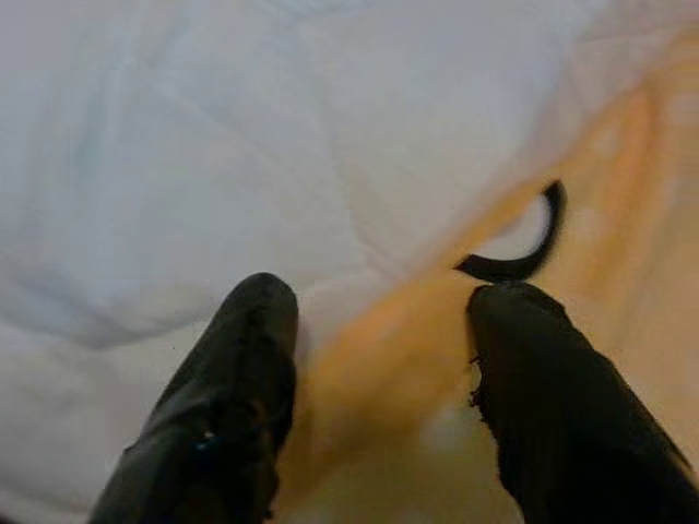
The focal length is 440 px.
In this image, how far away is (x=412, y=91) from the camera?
148 mm

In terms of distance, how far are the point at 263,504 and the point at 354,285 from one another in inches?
2.55

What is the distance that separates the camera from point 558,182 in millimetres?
133

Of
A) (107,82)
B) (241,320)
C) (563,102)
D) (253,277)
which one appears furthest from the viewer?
(563,102)

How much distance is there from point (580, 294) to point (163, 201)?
0.114 metres

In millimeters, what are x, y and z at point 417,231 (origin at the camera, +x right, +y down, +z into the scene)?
(20, -8, 128)

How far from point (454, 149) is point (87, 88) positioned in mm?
109

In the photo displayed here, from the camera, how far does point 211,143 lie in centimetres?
12.7

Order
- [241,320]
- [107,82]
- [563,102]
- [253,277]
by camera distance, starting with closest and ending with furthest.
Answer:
[241,320] < [253,277] < [107,82] < [563,102]

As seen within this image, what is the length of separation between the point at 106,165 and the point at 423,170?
0.293 ft

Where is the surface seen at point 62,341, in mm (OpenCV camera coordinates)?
(-73, 21, 115)

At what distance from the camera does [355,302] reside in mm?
122

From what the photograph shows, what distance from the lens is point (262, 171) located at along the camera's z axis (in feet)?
0.418

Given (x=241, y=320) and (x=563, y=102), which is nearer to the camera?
(x=241, y=320)

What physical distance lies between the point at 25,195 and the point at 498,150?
0.136 meters

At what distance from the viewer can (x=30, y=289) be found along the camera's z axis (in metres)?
0.115

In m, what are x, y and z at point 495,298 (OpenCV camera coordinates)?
(0.031, 0.008, 0.094)

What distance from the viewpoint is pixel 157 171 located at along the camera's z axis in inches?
4.85

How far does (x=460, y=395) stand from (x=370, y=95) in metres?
0.096

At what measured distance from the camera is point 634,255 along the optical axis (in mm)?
115

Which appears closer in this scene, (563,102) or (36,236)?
(36,236)

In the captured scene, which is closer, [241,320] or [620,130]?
[241,320]

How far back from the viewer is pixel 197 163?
0.125 meters
